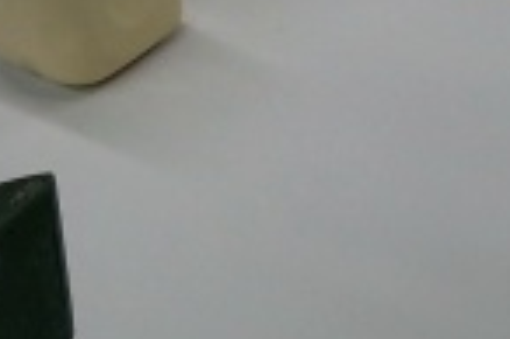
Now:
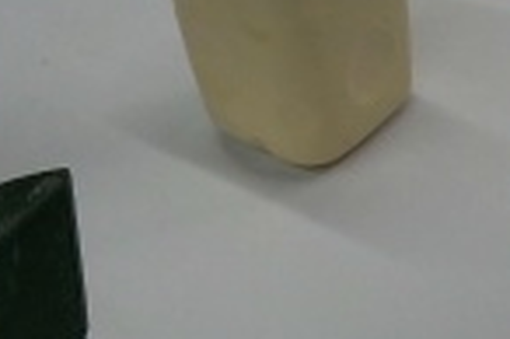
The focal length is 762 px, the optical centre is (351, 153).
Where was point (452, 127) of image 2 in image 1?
[218, 53]
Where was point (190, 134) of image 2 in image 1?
out of view
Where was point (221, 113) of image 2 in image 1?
out of view
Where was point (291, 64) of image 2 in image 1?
out of view
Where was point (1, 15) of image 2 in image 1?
out of view
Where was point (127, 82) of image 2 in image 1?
out of view
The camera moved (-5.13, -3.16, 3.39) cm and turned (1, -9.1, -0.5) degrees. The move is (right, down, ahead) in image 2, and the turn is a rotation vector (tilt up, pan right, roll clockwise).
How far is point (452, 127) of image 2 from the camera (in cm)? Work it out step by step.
Match in image 1: (218, 53)
Lens distortion: small
With the camera's turn undone = (218, 53) rotated by (-1, 9.1, 0.5) degrees = (341, 67)
Shift in x = 341 − 452 = -111 px
Pixels from centre = 341 − 351 = -10 px
Depth = (focal length × move right − pixels from centre × move ahead) ÷ shift = (762 × (-5.13) − (-10) × 3.39) ÷ (-111) = (-3909.06 − (-33.9)) ÷ (-111) = -3875.16 ÷ (-111) = 34.9 cm
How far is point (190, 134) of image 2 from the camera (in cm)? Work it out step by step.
Match in image 1: out of view, so can't triangulate
Estimated depth ≈ 37.2 cm
